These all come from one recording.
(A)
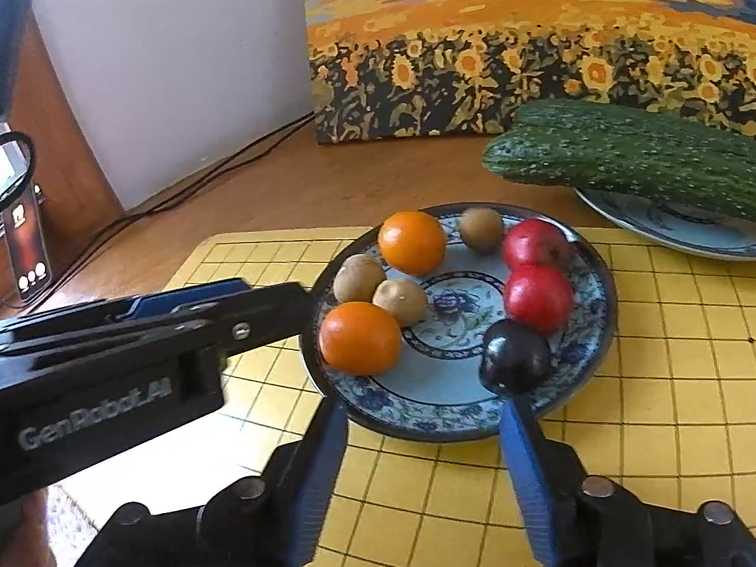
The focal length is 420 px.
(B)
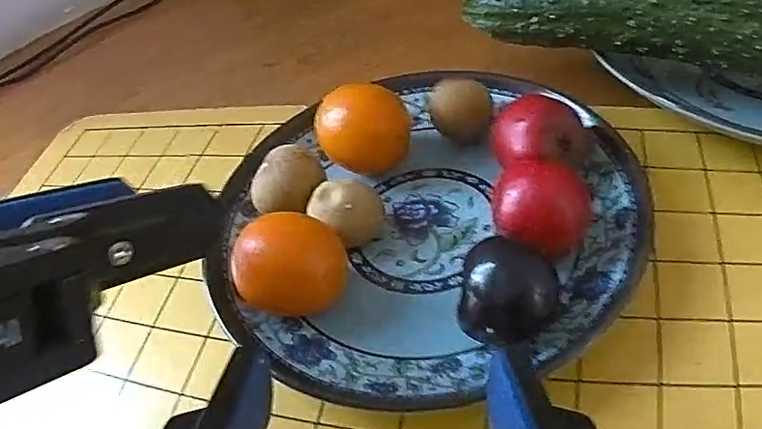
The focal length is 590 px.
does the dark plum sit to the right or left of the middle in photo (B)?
right
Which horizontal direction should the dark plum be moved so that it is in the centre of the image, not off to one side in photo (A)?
left
